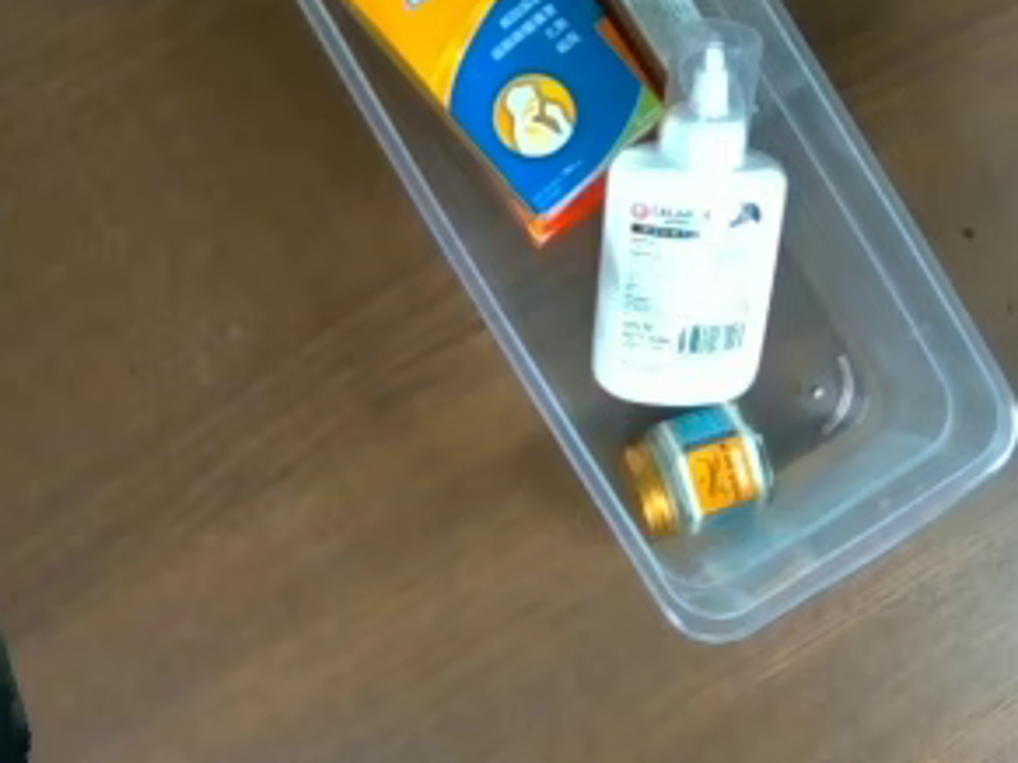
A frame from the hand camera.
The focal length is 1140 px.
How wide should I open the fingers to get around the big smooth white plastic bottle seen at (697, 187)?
Roughly 62 mm.

